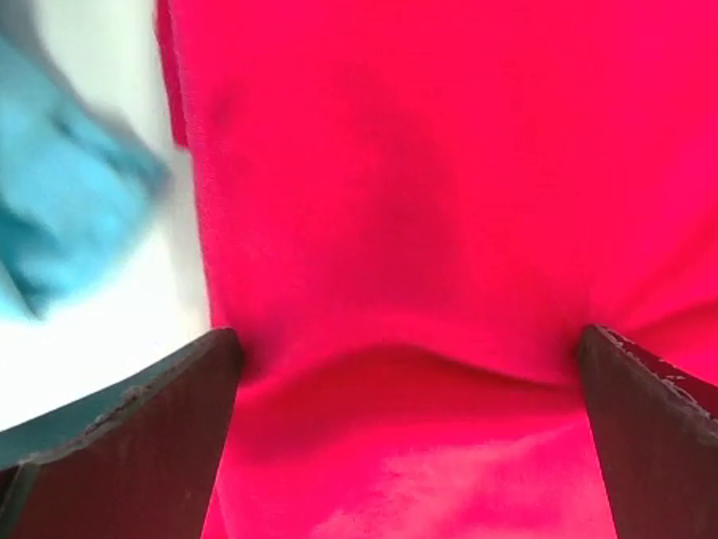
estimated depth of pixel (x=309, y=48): 5 inches.
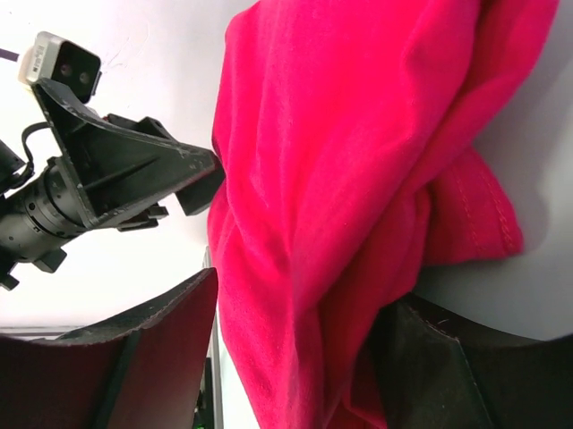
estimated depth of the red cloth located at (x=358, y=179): 4 inches.
